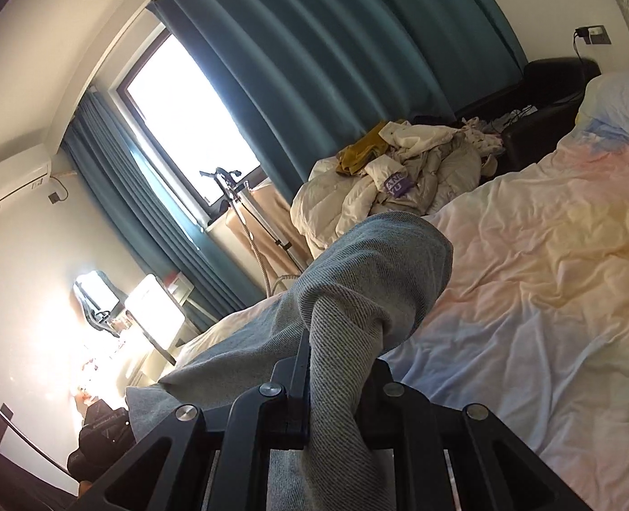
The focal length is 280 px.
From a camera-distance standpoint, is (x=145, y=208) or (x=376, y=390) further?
(x=145, y=208)

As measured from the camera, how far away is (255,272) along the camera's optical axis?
1.923 meters

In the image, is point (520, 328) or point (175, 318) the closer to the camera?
point (520, 328)

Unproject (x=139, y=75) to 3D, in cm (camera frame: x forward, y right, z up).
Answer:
(136.8, -128.1, 130.3)

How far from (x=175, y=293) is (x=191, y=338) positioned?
1.668 feet

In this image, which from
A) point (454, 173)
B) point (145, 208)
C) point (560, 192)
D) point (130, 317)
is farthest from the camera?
point (145, 208)

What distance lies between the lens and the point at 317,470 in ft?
0.198

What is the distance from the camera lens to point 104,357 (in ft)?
3.799

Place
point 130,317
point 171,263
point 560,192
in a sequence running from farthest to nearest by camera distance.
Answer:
1. point 171,263
2. point 130,317
3. point 560,192

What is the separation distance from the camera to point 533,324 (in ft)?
0.904

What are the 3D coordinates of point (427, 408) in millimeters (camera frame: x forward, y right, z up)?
(65, 32, -44)

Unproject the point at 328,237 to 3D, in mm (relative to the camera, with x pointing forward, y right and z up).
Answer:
(1103, 57, 71)

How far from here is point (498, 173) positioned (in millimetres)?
862

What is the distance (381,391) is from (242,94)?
158.1cm

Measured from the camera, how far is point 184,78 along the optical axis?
54.65 inches

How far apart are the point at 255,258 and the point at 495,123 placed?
1.653m

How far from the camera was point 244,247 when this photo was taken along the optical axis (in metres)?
1.782

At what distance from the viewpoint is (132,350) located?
48.01 inches

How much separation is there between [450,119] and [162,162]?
6.055 ft

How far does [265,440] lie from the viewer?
2.46 inches

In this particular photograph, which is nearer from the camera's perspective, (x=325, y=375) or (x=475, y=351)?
(x=325, y=375)

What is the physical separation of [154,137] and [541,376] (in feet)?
7.209

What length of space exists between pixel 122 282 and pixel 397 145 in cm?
201.8
